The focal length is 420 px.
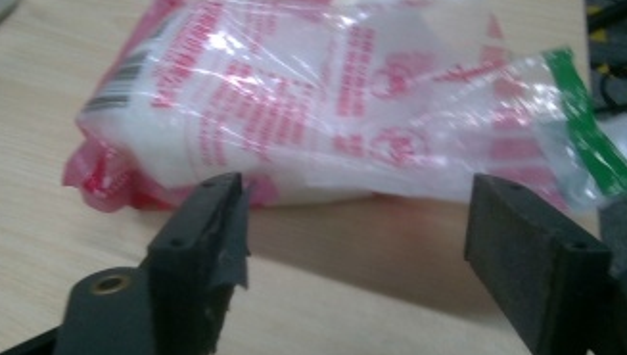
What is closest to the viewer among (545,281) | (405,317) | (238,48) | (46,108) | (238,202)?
(545,281)

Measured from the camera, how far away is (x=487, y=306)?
0.154 metres

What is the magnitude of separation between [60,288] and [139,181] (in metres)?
0.051

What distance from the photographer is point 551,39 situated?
9.38 inches

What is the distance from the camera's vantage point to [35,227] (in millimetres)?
181

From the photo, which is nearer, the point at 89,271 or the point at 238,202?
the point at 238,202

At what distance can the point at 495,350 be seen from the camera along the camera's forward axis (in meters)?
0.145

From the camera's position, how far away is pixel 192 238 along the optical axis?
0.231ft

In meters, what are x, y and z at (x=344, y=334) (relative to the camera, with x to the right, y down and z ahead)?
(0.011, 0.057, 0.150)

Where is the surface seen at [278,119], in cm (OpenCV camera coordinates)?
(-1.3, -2.1, 15.4)

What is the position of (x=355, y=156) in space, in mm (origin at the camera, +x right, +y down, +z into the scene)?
(15, -7, 145)

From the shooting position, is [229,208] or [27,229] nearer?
[229,208]

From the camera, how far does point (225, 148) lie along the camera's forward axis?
0.152m

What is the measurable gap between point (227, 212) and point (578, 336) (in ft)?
0.220

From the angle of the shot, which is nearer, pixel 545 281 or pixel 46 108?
pixel 545 281

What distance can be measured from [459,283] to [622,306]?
0.101m

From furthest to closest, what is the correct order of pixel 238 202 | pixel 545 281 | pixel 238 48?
pixel 238 48, pixel 238 202, pixel 545 281

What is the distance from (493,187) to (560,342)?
0.033 meters

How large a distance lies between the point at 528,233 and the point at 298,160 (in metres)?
0.086

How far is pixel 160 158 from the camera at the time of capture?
159mm

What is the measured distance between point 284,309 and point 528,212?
0.103 meters

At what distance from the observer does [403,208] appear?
0.178 m

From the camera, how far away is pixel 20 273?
169 millimetres
